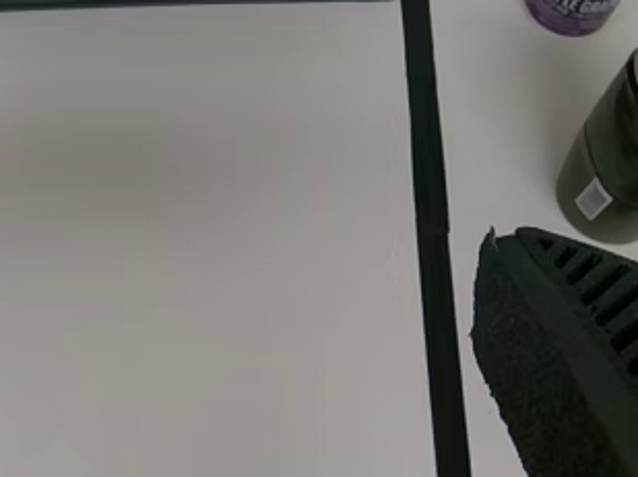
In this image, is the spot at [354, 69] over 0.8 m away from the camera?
no

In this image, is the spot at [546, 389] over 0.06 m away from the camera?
yes

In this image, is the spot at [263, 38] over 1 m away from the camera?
no

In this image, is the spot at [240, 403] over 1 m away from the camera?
no

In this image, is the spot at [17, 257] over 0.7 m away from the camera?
no

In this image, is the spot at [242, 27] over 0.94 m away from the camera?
no

